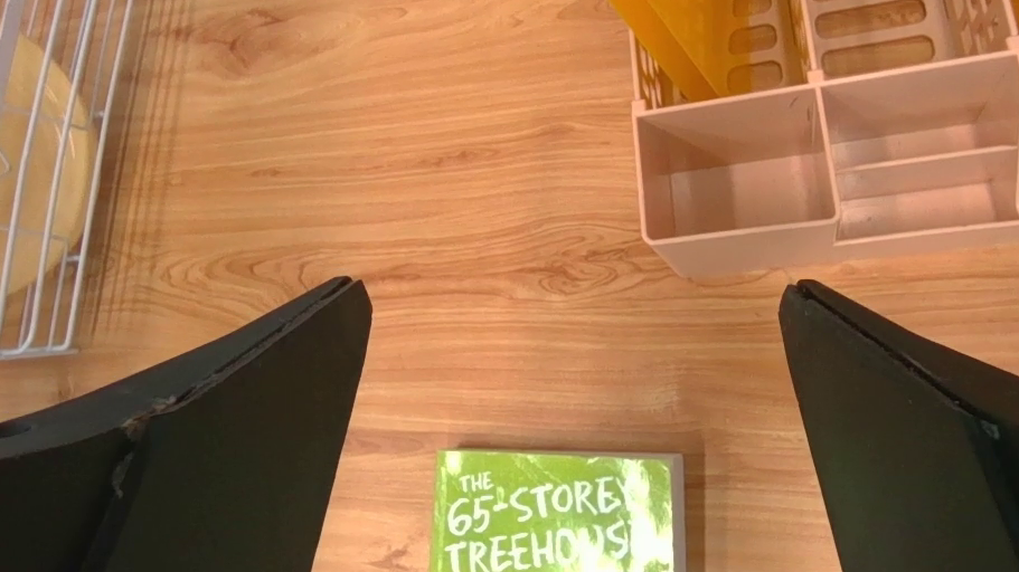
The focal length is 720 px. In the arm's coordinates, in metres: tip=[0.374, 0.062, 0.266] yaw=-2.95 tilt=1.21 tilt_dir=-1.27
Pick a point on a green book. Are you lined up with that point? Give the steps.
Green book: at (559, 530)
Spot straight below the gripper: (709, 378)
Gap right in the image: about -0.074 m
Gap up in the image: about -0.073 m
Image right, in the arm's axes = (cos(yaw), sin(yaw)) = (cos(-2.95), sin(-2.95)) = (-0.982, -0.190)
Image up, in the arm's axes = (-sin(yaw), cos(yaw)) = (0.190, -0.982)
Move = gap right * image right + gap up * image up = -0.074 * (-0.982, -0.190) + (-0.073) * (0.190, -0.982) = (0.059, 0.086) m
Target = tip + move = (0.374, 0.062) + (0.059, 0.086) = (0.433, 0.148) m
Length of the move = sqrt(0.059^2 + 0.086^2) = 0.104 m
Lined up (within 0.02 m)? 0.104 >= 0.02, so no
